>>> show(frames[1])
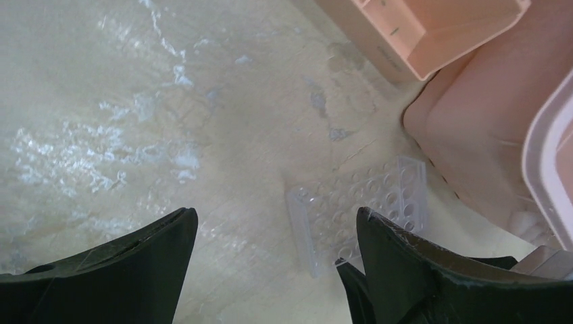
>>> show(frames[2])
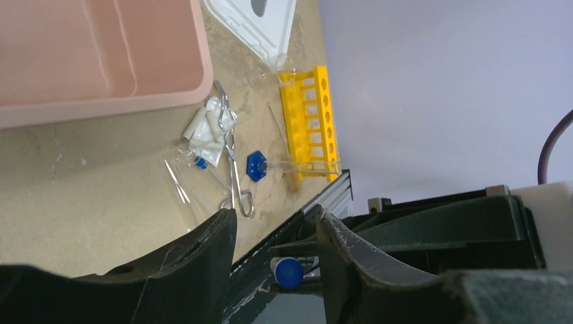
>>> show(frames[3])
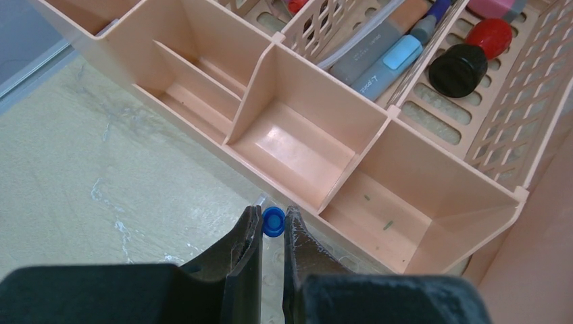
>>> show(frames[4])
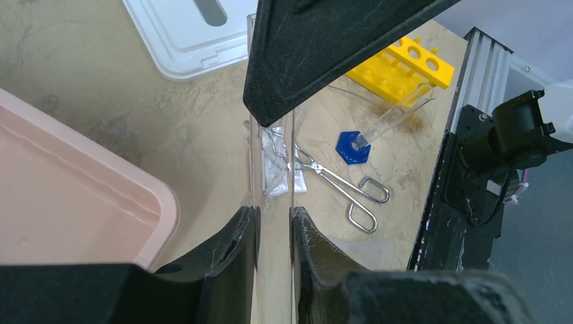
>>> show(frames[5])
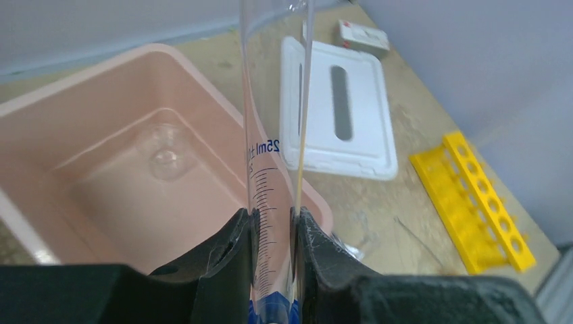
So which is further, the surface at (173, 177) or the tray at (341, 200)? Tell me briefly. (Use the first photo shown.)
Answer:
The tray at (341, 200), by depth.
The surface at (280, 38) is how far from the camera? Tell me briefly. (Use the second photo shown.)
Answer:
Roughly 57.4 cm from the viewpoint.
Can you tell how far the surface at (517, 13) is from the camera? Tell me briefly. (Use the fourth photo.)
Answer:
Somewhere near 54.0 cm.
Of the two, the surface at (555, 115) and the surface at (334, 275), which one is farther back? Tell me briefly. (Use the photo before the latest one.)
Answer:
The surface at (555, 115), by depth.
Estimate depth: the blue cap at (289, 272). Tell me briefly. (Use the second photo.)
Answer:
Depth: 13.5 cm.
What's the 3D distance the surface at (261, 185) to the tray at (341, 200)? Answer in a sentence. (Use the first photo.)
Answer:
They're about 8.7 cm apart.
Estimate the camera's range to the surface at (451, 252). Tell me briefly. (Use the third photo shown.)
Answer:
Roughly 18.0 cm.
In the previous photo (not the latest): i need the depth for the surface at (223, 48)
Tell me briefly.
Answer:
Approximately 42.3 cm.
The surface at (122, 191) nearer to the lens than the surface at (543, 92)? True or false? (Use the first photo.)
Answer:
false
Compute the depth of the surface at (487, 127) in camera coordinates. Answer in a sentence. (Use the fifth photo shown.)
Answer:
The surface at (487, 127) sits about 60.5 cm away.
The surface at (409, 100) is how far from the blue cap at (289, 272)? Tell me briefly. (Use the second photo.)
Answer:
67.9 cm or so.
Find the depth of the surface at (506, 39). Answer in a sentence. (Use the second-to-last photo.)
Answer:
It's about 58.7 cm away.
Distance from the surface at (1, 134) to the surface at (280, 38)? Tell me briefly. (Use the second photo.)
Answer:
Best guess: 45.6 cm.
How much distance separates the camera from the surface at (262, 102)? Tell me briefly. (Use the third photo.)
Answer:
About 21.0 cm.
